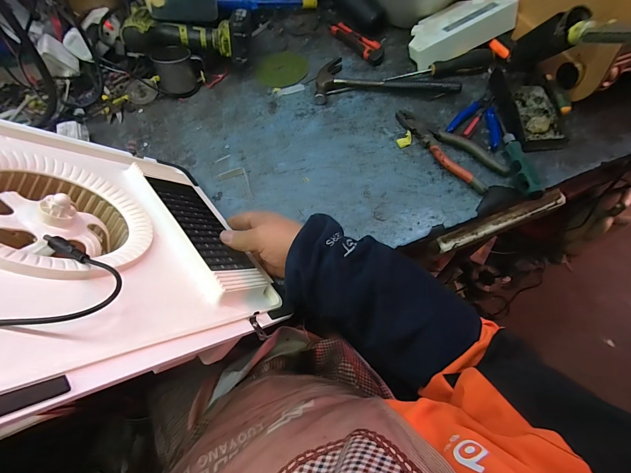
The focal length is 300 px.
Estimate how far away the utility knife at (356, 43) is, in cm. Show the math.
Opposite edges: (331, 24), (381, 62)
Real size across the line of sight ≈ 12.6 cm
Apparent size = √((381 - 331)² + (62 - 24)²) = 63 px
Depth = focal length × real size / apparent size = 300 × 12.6 / 63 = 60.0 cm
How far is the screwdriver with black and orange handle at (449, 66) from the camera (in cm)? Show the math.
Opposite edges: (384, 80), (498, 39)
Real size across the line of sight ≈ 22.2 cm
Apparent size = √((498 - 384)² + (80 - 39)²) = 121 px
Depth = focal length × real size / apparent size = 300 × 22.2 / 121 = 55.0 cm
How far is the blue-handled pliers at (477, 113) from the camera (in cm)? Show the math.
Opposite edges: (449, 123), (501, 145)
Real size across the line of sight ≈ 9.4 cm
Apparent size = √((501 - 449)² + (145 - 123)²) = 56 px
Depth = focal length × real size / apparent size = 300 × 9.4 / 56 = 50.4 cm
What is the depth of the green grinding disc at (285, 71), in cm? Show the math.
Opposite edges: (256, 76), (308, 63)
Real size across the line of sight ≈ 10.7 cm
Apparent size = √((308 - 256)² + (76 - 63)²) = 54 px
Depth = focal length × real size / apparent size = 300 × 10.7 / 54 = 59.4 cm
